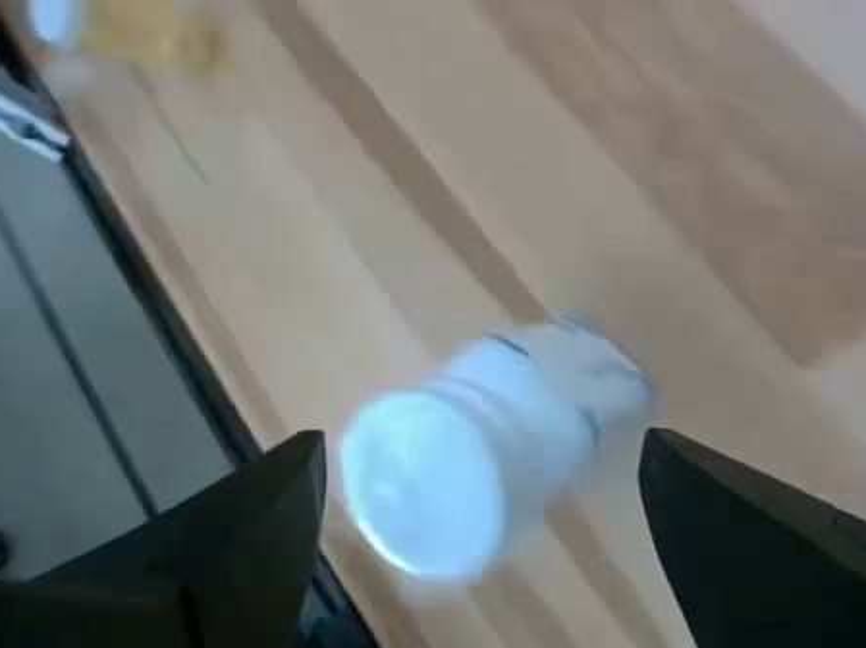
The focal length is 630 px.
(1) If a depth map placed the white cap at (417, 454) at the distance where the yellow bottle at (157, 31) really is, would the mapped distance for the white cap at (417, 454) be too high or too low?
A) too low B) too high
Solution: B
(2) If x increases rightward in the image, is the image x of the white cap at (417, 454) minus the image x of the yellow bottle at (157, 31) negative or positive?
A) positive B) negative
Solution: A
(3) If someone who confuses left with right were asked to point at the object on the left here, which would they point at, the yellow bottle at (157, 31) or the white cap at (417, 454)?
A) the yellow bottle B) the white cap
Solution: B
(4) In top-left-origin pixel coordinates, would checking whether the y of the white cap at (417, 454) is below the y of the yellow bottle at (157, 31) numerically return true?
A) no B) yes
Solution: A
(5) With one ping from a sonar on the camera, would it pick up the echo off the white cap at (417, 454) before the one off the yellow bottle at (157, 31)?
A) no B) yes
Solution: B
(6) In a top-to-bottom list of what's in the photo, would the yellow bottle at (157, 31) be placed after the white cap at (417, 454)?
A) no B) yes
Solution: A
